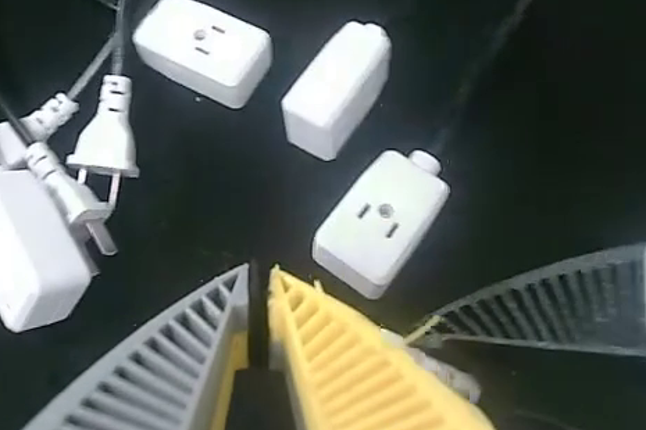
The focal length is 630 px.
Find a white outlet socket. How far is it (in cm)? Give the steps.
Location: (381, 221)
Edges: (349, 191), (418, 241)
Span in pixels = sqrt((418 - 349)^2 + (241 - 191)^2) = 85 px
Physical span ≈ 3.0 cm
Depth = focal length * physical span / span in pixels = 630 * 3.0 / 85 = 22.2 cm
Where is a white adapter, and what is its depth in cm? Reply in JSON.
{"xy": [24, 248], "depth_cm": 20.0}
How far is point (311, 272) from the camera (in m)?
0.23
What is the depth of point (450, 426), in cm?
7.9
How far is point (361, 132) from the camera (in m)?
0.25
